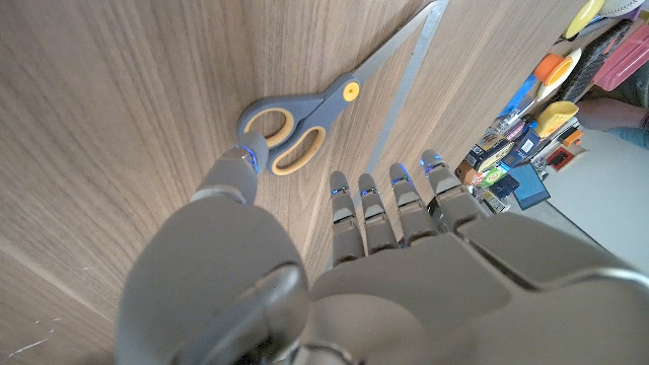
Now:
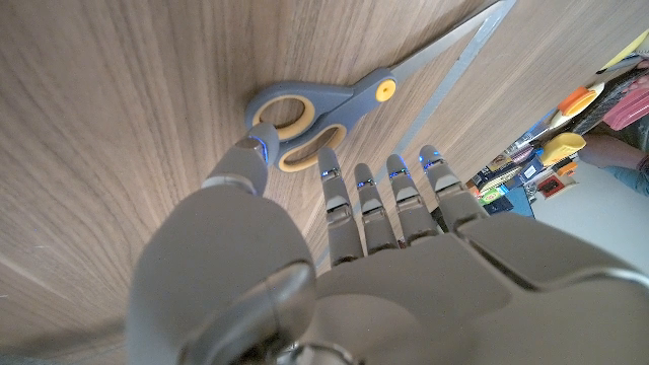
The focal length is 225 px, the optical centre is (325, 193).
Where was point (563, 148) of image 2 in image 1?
[556, 117]
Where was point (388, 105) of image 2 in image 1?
[360, 103]
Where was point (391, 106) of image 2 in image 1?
[363, 103]
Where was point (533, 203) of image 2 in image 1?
[546, 178]
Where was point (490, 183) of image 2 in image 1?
[485, 162]
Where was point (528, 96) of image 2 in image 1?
[494, 74]
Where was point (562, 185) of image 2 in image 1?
[571, 155]
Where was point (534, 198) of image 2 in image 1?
[546, 173]
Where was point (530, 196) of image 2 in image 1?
[541, 171]
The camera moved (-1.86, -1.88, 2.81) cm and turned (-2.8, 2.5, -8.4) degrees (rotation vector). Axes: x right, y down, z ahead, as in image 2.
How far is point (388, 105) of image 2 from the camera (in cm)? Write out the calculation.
Same point in image 1: (360, 103)
Lens distortion: small, but non-square pixels can throw off triangulation
Depth by eye ≈ 20.5 cm
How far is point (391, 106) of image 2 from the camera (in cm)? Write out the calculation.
Same point in image 1: (363, 103)
Lens distortion: small, but non-square pixels can throw off triangulation
Depth by eye ≈ 20.7 cm
